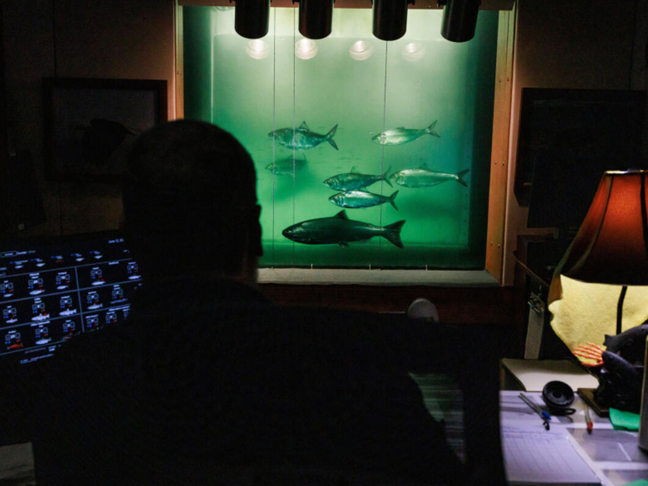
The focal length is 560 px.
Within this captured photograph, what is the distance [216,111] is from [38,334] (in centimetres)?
262

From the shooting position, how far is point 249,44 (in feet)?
11.9

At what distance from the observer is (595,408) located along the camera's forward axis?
4.79ft

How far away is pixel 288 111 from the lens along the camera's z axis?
3.67m

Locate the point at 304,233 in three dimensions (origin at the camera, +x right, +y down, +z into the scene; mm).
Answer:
(-123, -62, 3559)

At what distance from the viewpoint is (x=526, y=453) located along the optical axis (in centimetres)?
123

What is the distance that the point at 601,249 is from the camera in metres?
1.46

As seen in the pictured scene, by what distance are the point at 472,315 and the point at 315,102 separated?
1.69 meters

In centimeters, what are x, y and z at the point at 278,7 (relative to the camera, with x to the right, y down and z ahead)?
(-27, -141, 338)

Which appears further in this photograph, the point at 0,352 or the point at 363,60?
the point at 363,60

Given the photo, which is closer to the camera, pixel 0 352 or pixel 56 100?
pixel 0 352

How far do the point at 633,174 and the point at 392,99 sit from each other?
240 cm

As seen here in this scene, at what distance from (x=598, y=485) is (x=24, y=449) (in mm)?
1184

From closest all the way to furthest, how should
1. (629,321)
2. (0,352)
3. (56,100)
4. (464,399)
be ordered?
(464,399)
(0,352)
(629,321)
(56,100)

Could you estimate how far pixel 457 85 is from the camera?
12.1 ft

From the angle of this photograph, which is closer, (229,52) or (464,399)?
(464,399)

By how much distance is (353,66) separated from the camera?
144 inches

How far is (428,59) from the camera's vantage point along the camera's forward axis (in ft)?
12.0

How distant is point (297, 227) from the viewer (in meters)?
3.55

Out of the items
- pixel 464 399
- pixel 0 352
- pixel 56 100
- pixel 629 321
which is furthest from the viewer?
pixel 56 100

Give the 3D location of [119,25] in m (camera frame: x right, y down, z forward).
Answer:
(-1.22, -1.29, 3.35)

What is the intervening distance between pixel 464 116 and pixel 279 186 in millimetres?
1305

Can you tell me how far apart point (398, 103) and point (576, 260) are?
7.87 feet
